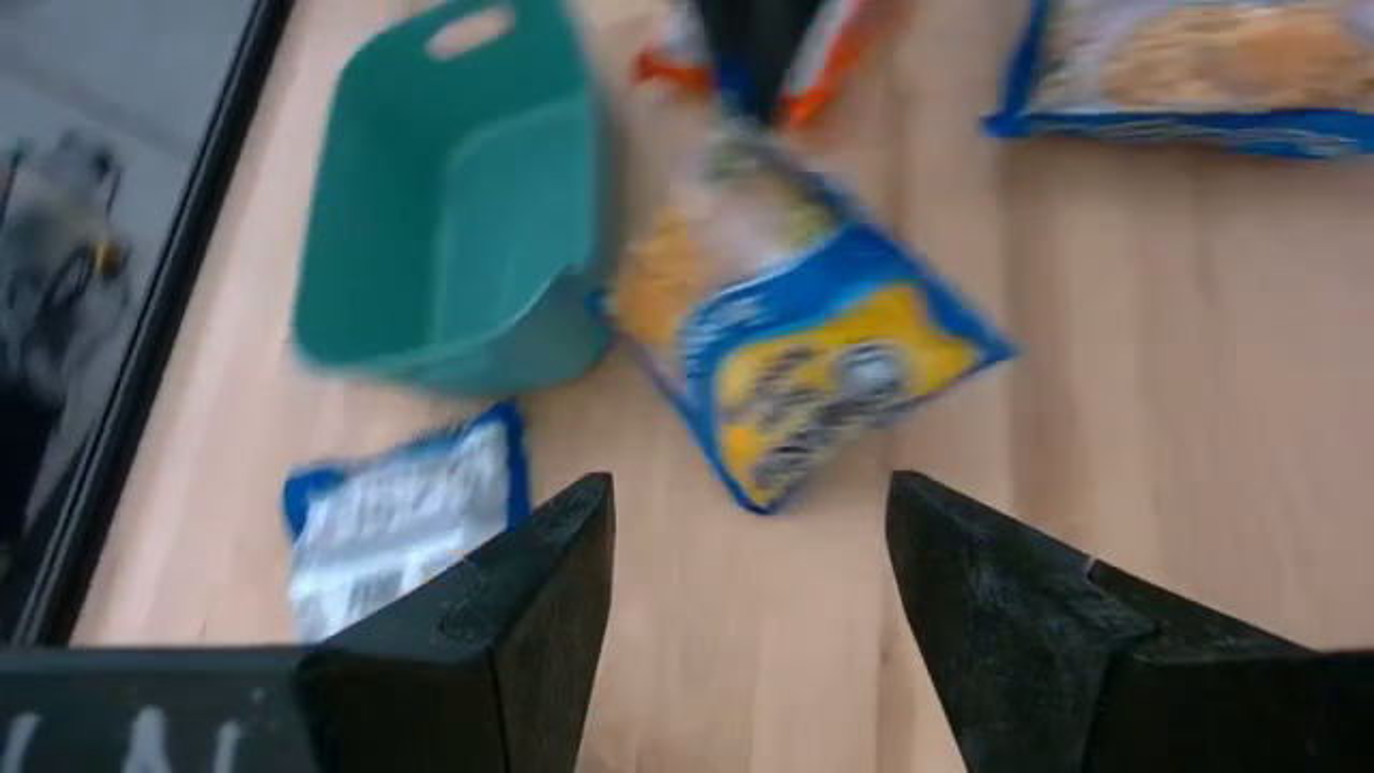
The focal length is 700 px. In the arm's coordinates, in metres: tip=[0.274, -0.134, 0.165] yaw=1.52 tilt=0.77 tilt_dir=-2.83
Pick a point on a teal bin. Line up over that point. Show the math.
Teal bin: pixel (456, 239)
Spot straight below the gripper: (873, 598)
Gap right in the image ~ -0.224 m
Gap up in the image ~ 0.213 m
Image right, in the arm's axes = (cos(yaw), sin(yaw)) = (cos(1.52), sin(1.52)) = (0.051, 0.999)
Image up, in the arm's axes = (-sin(yaw), cos(yaw)) = (-0.999, 0.051)
Move = gap right * image right + gap up * image up = -0.224 * (0.051, 0.999) + 0.213 * (-0.999, 0.051) = (-0.224, -0.213) m
Goal = tip + move = (0.274, -0.134) + (-0.224, -0.213) = (0.050, -0.347) m
Distance to move = sqrt((-0.224)**2 + (-0.213)**2) = 0.309 m
Lined up before moving (within 0.02 m)? 0.309 >= 0.02, so no
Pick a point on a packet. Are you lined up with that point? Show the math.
Packet: pixel (393, 514)
Spot straight below the gripper: (873, 598)
Gap right in the image ~ -0.217 m
Gap up in the image ~ 0.043 m
Image right, in the arm's axes = (cos(yaw), sin(yaw)) = (cos(1.52), sin(1.52)) = (0.051, 0.999)
Image up, in the arm's axes = (-sin(yaw), cos(yaw)) = (-0.999, 0.051)
Move = gap right * image right + gap up * image up = -0.217 * (0.051, 0.999) + 0.043 * (-0.999, 0.051) = (-0.054, -0.215) m
Goal = tip + move = (0.274, -0.134) + (-0.054, -0.215) = (0.220, -0.349) m
Distance to move = sqrt((-0.054)**2 + (-0.215)**2) = 0.222 m
Lined up (within 0.02 m)? 0.222 >= 0.02, so no
